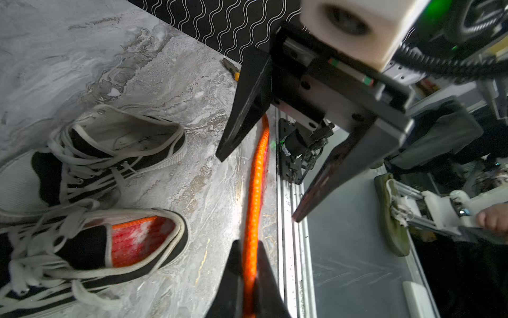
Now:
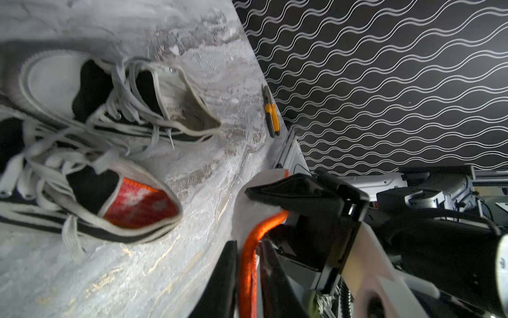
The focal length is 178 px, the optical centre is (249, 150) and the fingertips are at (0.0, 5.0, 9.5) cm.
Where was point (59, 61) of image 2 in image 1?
[9, 171]
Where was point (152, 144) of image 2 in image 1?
[119, 184]
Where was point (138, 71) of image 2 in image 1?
[69, 135]
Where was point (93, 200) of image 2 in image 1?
[99, 257]
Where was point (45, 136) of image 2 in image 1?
[26, 234]
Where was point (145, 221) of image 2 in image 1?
[156, 247]
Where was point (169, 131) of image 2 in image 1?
[126, 164]
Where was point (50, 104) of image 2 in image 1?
[23, 207]
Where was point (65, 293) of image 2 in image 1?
out of view
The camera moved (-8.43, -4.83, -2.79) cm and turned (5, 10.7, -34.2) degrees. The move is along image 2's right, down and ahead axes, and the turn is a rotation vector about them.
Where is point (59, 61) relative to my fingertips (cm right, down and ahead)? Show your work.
Match in image 1: (9, 171)
Lens distortion: small
Without the rotation = (9, 171) rotated by (-5, -10.7, 34.2) degrees = (-68, 1)
Parallax in x = -68 − 59 = -127 px
Pixels from centre = -68 − 249 = -317 px
Depth = (focal length × move right − pixels from centre × move ahead) ÷ parallax = (178 × (-8.43) − (-317) × (-2.79)) ÷ (-127) = (-1500.54 − 884.43) ÷ (-127) = -2384.97 ÷ (-127) = 18.8 cm
Right of the camera ≈ -20.2 cm
Down from the camera ≈ -8.8 cm
Offset = (right, down, depth) − fingertips = (-20.2, -8.8, 18.8) − (0.0, 5.0, 9.5) = (-20.2, -13.8, 9.3) cm
Would the fingertips close on that exact spot? no
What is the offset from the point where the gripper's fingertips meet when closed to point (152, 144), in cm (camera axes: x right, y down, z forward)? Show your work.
Match in image 1: (119, 184)
Lens distortion: small
Without the rotation = (119, 184) rotated by (-5, -10.7, 34.2) degrees = (60, 102)
Parallax in x = 60 − 152 = -92 px
Pixels from centre = 60 − 249 = -189 px
Depth = (focal length × move right − pixels from centre × move ahead) ÷ parallax = (178 × (-8.43) − (-189) × (-2.79)) ÷ (-92) = (-1500.54 − 527.31) ÷ (-92) = -2027.85 ÷ (-92) = 22.0 cm
Right of the camera = (x − centre x) × depth ÷ focal length = (152 − 249) × 22.0 ÷ 178 = -12.0 cm
Down from the camera = (y − centre y) × depth ÷ focal length = (144 − 150) × 22.0 ÷ 178 = -0.7 cm
Offset = (right, down, depth) − fingertips = (-12.0, -0.7, 22.0) − (0.0, 5.0, 9.5) = (-12.0, -5.7, 12.5) cm
Would the fingertips close on that exact spot? no
